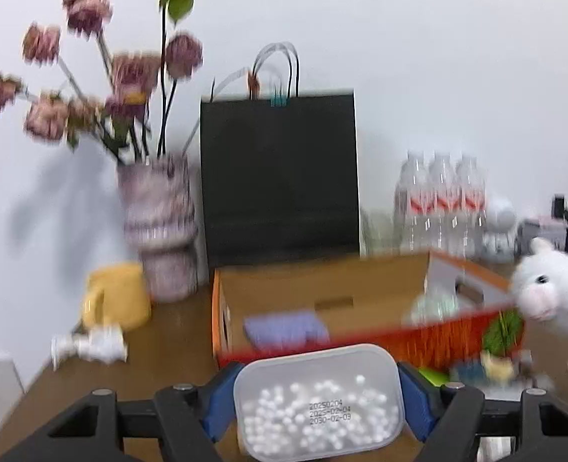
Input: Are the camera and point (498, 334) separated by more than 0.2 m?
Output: Yes.
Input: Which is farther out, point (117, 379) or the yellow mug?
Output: My answer is the yellow mug.
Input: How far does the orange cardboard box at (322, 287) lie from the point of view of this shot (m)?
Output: Depth: 0.535 m.
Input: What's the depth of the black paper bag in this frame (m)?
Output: Estimated at 0.603 m.
